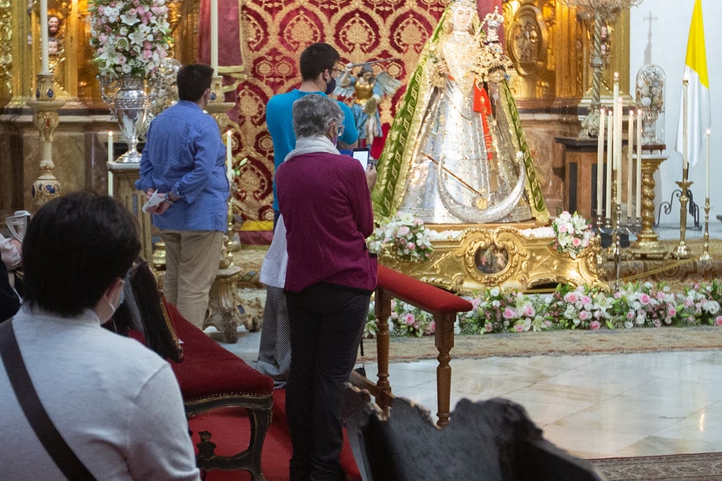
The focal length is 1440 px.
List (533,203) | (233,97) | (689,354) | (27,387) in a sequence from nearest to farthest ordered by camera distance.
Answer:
(27,387), (689,354), (533,203), (233,97)

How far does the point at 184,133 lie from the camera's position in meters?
7.41

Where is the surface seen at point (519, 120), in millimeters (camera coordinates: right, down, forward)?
(1085, -822, 9852)

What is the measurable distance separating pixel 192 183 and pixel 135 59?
3599mm

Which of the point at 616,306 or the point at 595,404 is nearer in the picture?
the point at 595,404

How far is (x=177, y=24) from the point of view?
40.4 ft

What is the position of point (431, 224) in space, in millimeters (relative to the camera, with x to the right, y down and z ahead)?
(457, -105, 9374)

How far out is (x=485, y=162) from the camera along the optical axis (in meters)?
9.65

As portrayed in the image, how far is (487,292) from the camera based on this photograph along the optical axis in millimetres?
9052

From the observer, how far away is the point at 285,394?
5.88 meters

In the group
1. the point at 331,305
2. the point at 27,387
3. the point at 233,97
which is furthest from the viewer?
the point at 233,97

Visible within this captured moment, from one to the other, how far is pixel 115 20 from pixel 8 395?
28.1 feet

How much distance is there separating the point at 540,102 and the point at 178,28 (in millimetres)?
3551

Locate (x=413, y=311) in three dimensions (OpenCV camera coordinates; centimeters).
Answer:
(32, 43, 875)

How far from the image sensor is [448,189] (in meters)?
9.57

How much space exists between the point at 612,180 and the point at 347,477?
5.86m

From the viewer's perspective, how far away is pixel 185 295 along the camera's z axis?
7.76 m

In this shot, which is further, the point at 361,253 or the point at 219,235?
the point at 219,235

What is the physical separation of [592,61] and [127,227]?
1106cm

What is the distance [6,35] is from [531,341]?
596cm

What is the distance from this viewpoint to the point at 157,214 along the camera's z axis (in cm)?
752

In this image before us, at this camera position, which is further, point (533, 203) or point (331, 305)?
point (533, 203)

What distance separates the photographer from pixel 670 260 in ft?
34.3
